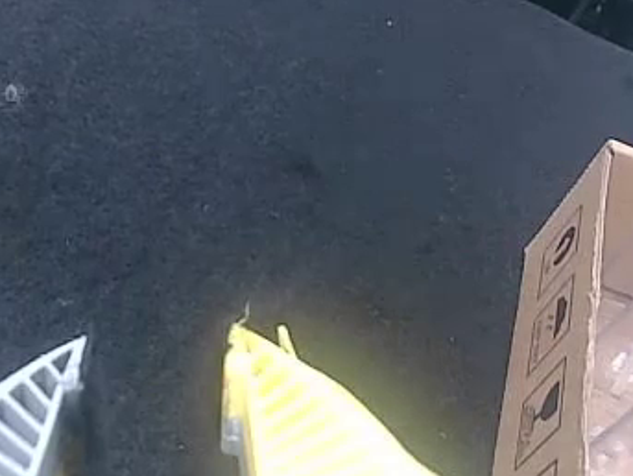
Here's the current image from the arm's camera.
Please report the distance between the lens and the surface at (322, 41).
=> Looking through the camera, the surface at (322, 41) is about 372 mm away.
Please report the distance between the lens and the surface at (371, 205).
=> Looking through the camera, the surface at (371, 205) is about 310 mm away.
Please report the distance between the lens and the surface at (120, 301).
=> Looking through the camera, the surface at (120, 301) is about 246 mm away.
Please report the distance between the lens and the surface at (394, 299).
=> Looking through the camera, the surface at (394, 299) is about 284 mm away.
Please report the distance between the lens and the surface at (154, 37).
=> Looking through the camera, the surface at (154, 37) is about 338 mm away.
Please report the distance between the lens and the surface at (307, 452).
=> Looking through the camera, the surface at (307, 452) is about 104 mm away.
